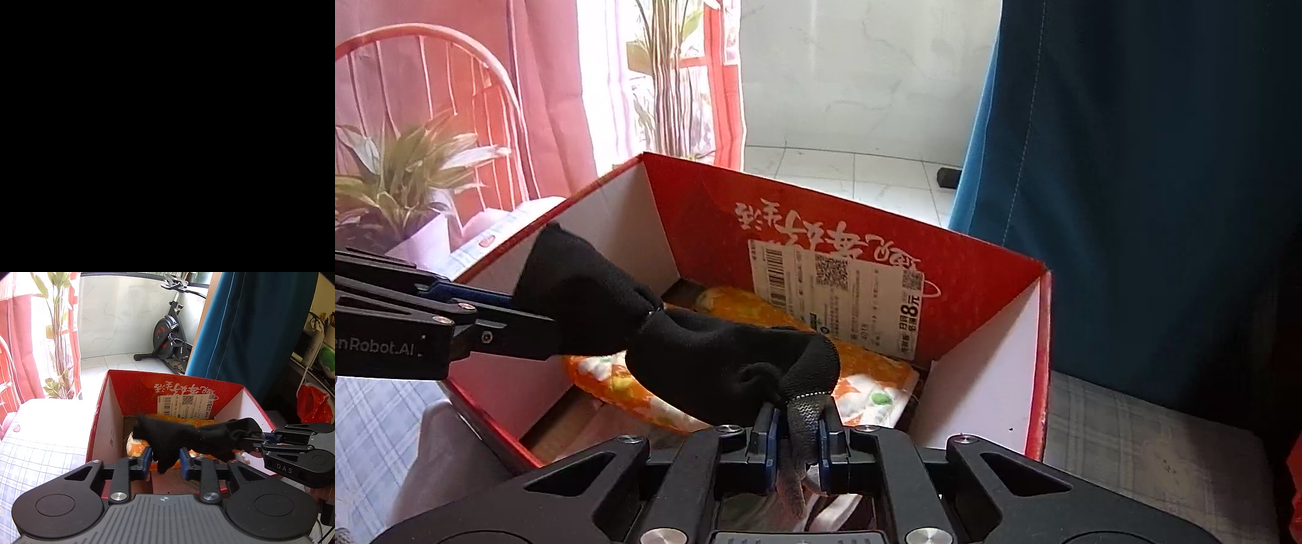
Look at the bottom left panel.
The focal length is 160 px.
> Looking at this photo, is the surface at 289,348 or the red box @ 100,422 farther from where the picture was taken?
the surface at 289,348
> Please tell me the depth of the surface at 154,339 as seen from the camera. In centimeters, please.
167.3 centimeters
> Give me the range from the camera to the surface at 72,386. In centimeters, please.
71.4 centimeters
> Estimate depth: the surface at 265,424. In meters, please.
0.265 meters
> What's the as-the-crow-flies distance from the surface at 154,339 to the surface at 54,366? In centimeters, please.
138.1 centimeters
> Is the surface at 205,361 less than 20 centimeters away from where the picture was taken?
nope
